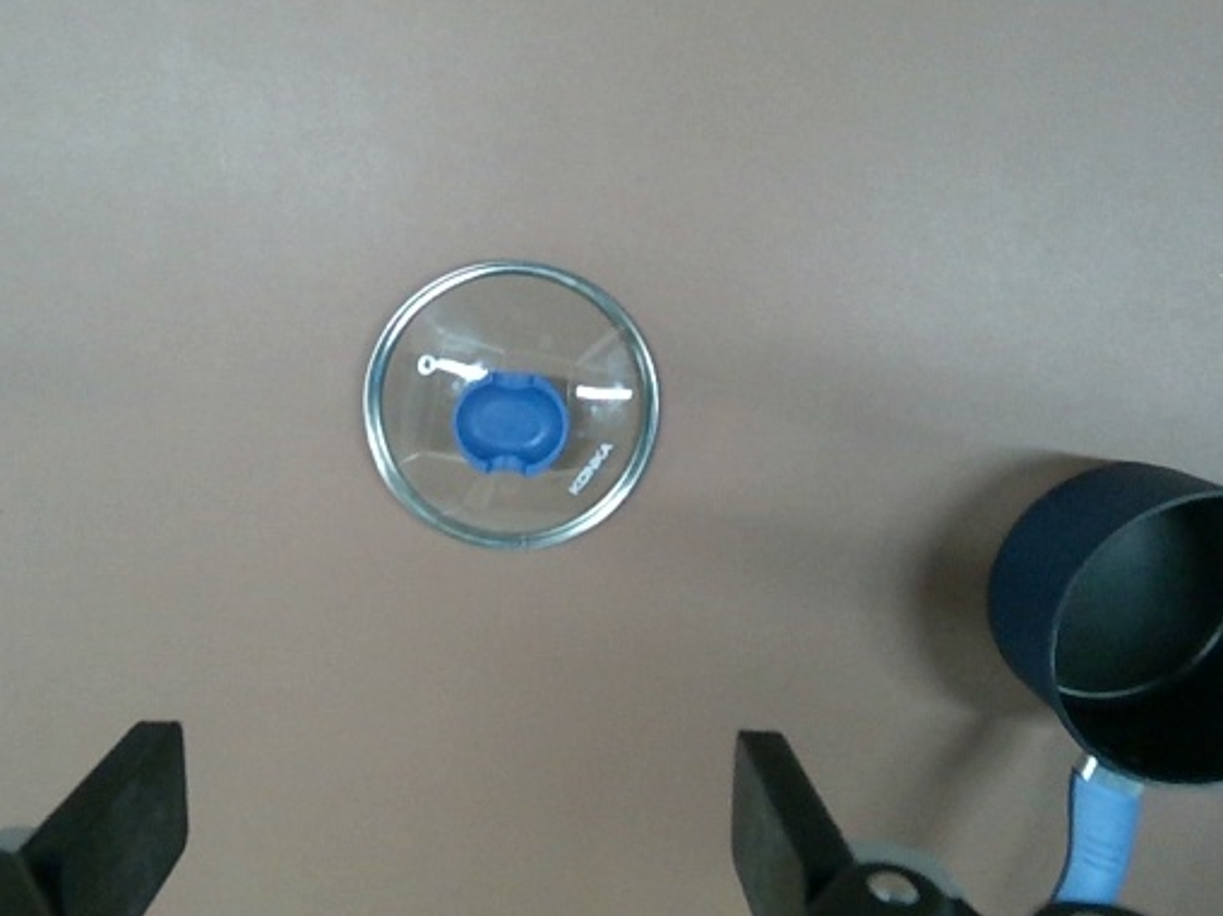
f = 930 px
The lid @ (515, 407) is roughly 17.2 centimetres across.
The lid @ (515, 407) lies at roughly 49.7 centimetres from the camera.
